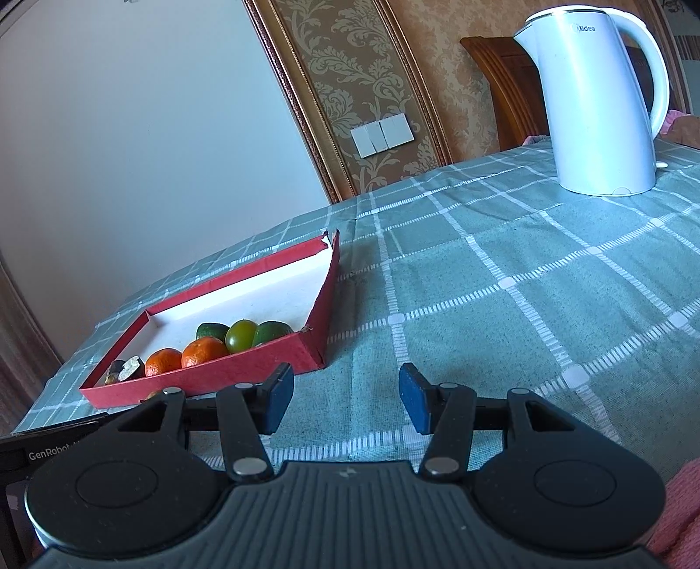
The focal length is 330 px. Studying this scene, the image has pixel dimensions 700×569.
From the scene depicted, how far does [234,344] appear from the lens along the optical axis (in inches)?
10.24

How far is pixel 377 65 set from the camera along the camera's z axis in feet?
2.573

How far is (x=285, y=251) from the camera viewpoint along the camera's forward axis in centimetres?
39.2

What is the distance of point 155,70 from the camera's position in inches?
27.42

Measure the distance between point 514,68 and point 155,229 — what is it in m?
1.298

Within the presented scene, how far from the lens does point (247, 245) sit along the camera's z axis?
2.189 feet

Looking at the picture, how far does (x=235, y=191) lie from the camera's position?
895 millimetres

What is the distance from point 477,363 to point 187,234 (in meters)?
0.955

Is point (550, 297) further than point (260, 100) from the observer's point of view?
No

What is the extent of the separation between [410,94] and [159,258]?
92.8 centimetres

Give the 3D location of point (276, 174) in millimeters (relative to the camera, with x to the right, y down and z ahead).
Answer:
(-204, -341, 895)

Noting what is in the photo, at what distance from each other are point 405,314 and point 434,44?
104.8 cm

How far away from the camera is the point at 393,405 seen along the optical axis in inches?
6.91

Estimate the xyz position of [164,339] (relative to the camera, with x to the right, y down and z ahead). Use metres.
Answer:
(-0.245, 0.064, 0.390)

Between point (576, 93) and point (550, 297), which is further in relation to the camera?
point (576, 93)

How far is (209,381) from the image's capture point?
9.43 inches

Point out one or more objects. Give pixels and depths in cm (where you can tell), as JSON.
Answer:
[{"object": "white electric kettle", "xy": [600, 96]}, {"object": "green checked tablecloth", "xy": [481, 285], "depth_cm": 24.3}, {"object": "tray", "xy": [197, 381], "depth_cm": 24.0}]

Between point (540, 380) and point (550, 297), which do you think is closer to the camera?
point (540, 380)
